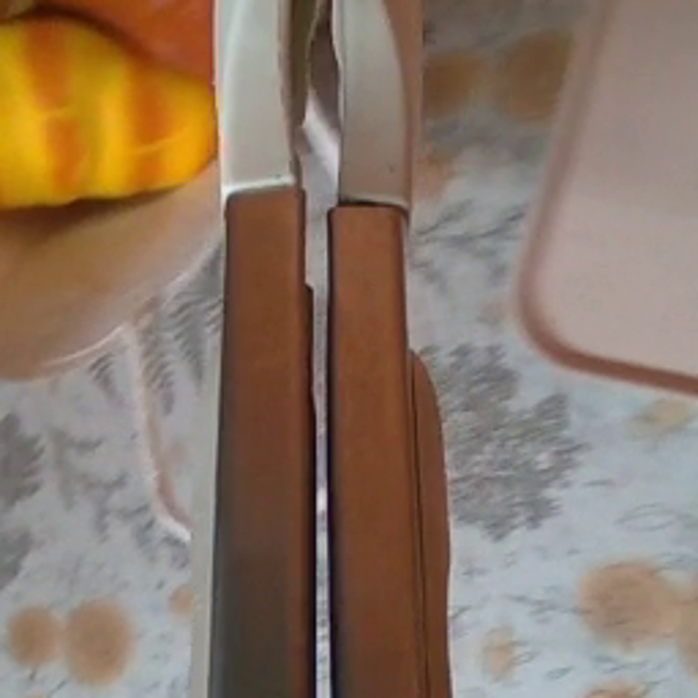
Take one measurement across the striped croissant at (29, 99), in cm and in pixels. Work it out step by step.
Actual size ≈ 5.7 cm
Opposite edges: (24, 20), (36, 205)
Size in the image = √((36 − 24)² + (205 − 20)²) = 185 px
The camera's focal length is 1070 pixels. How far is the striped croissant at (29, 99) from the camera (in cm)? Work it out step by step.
Distance = focal length × actual size ÷ size in the image = 1070 × 5.7 ÷ 185 = 33.0 cm
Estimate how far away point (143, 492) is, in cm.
48.5
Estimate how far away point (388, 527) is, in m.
0.086
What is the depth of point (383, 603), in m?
0.084
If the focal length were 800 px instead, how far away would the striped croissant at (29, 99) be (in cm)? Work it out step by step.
Distance = focal length × actual size ÷ size in the image = 800 × 5.7 ÷ 185 = 24.6 cm
